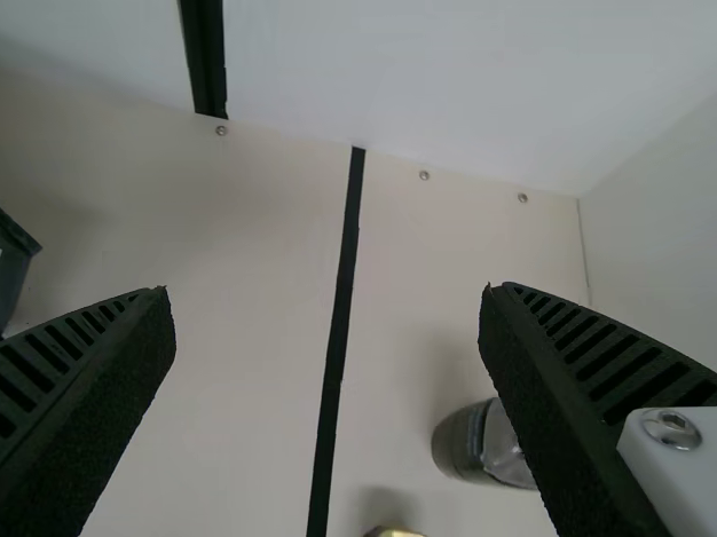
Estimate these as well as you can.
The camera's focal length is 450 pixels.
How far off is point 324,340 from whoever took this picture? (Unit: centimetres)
46.6 cm, roughly.
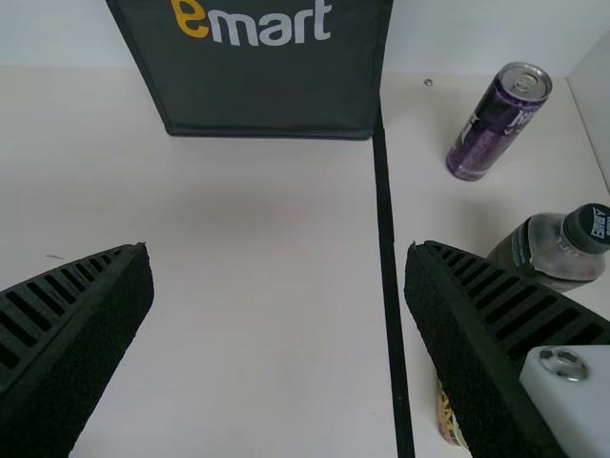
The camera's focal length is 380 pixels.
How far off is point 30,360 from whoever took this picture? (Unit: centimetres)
6.7 cm, roughly.
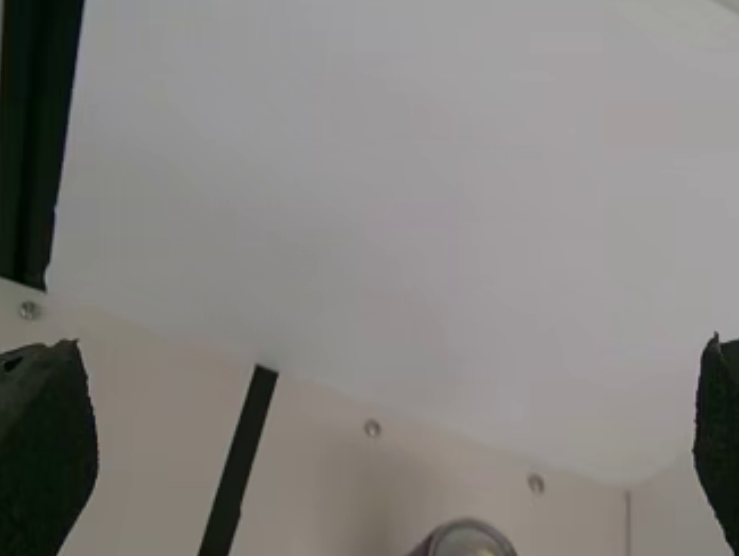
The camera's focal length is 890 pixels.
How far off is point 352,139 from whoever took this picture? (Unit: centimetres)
49.8 cm, roughly.
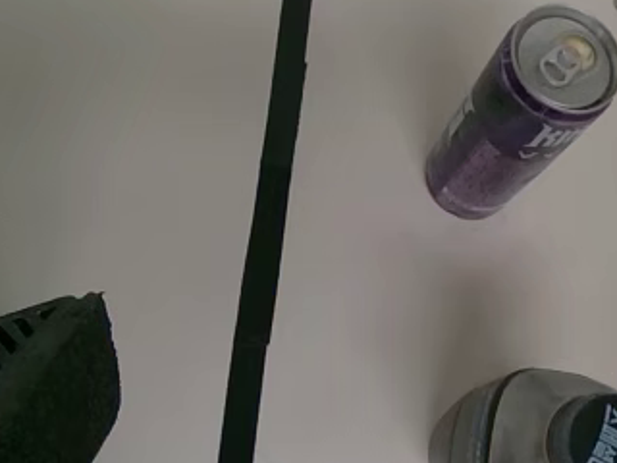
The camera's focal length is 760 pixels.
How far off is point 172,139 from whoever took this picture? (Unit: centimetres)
46.1 cm, roughly.
